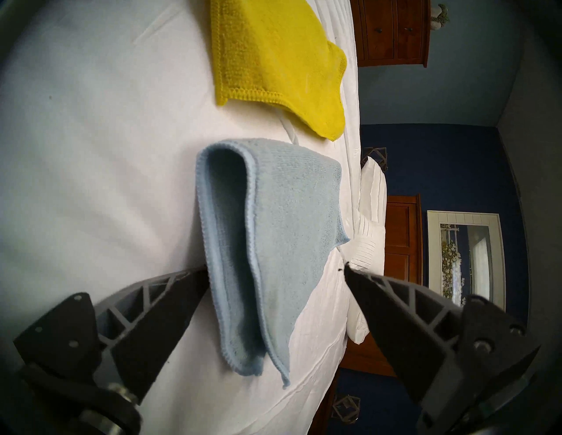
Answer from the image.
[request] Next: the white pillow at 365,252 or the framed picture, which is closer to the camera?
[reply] I'd say the white pillow.
